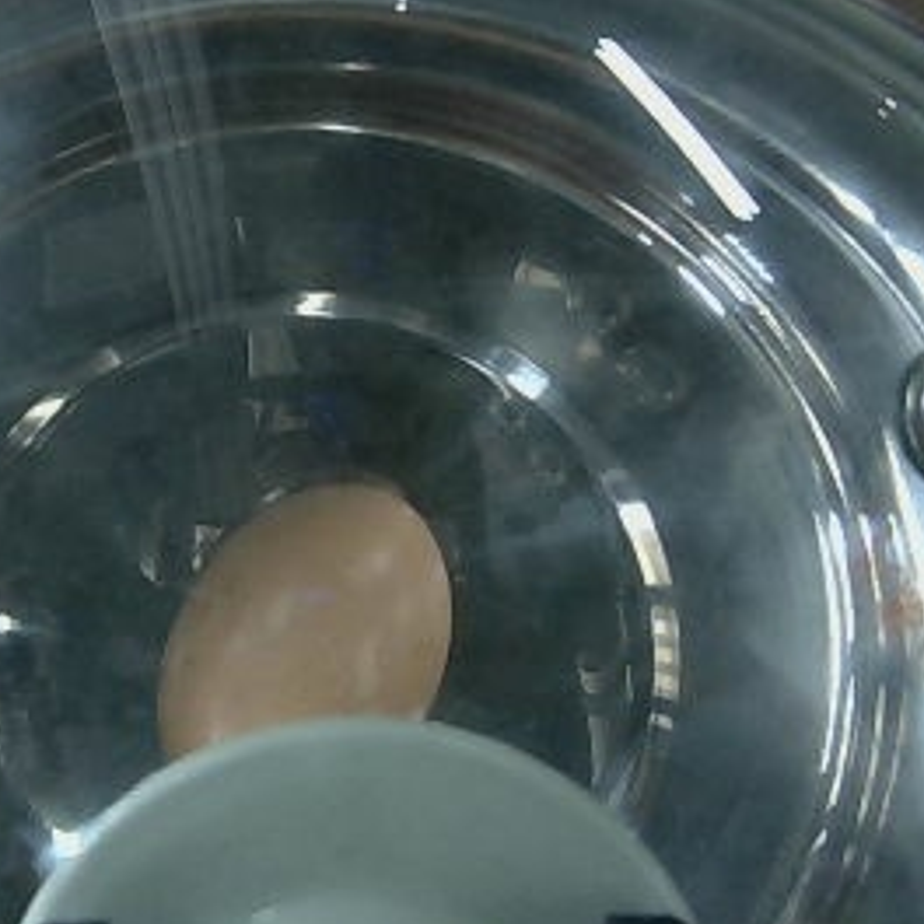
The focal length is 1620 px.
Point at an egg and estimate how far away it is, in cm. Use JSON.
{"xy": [313, 614], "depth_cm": 26.4}
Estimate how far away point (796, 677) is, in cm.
26.3
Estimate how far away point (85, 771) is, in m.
0.283
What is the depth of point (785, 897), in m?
0.265
